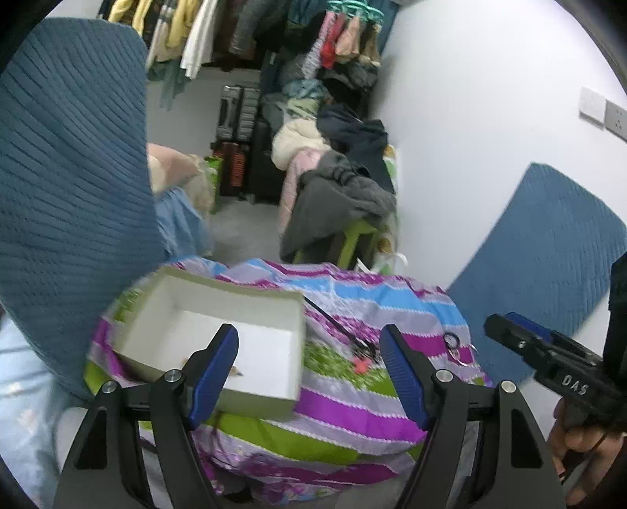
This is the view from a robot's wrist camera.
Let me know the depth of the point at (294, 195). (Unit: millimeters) roughly 1189 mm
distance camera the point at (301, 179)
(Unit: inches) roughly 40.8 in
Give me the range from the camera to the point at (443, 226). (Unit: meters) roughly 0.731 m
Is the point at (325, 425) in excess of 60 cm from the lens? no
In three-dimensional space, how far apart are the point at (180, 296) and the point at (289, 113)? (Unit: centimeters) roughly 138.8 cm
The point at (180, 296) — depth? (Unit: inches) roughly 15.6 in
